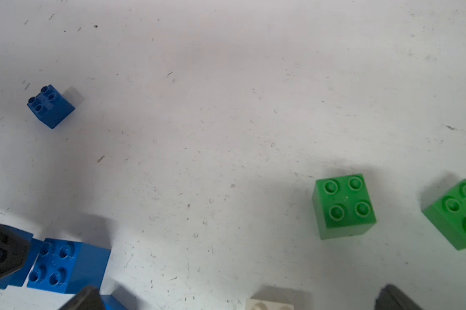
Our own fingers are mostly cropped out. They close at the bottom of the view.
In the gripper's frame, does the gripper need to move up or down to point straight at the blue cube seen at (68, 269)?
down
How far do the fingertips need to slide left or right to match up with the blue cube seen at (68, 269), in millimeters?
left 119 millimeters
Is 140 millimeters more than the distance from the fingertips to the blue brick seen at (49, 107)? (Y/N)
N
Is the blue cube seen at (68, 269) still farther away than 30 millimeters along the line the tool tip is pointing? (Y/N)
Y
